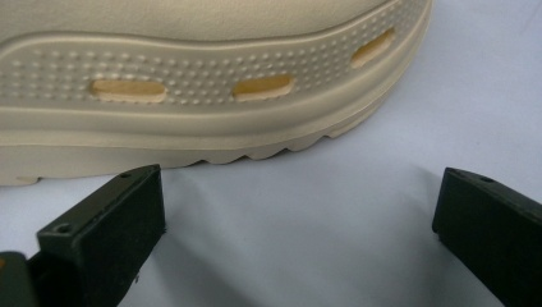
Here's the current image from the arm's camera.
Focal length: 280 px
- Please report the distance between the lens and pixel (x=343, y=261). Roughly is fine.
- ~108 mm
- Range to pixel (x=260, y=264)? Roughly is fine.
- ~108 mm
- When you look at this photo, can you tell me which of the two, pixel (x=35, y=227) or pixel (x=524, y=248), is positioned farther away from the camera that took it?
- Pixel (x=35, y=227)
- What's the distance from my viewpoint to pixel (x=49, y=169)? Roughly is fine.
- ~115 mm
- distance camera pixel (x=478, y=111)
Roughly is fine.
- ~127 mm
- depth from camera for pixel (x=55, y=161)
Roughly is fine.
- ~111 mm
- How far off is pixel (x=55, y=161) from pixel (x=35, y=227)? Roughly is fine.
- ~33 mm
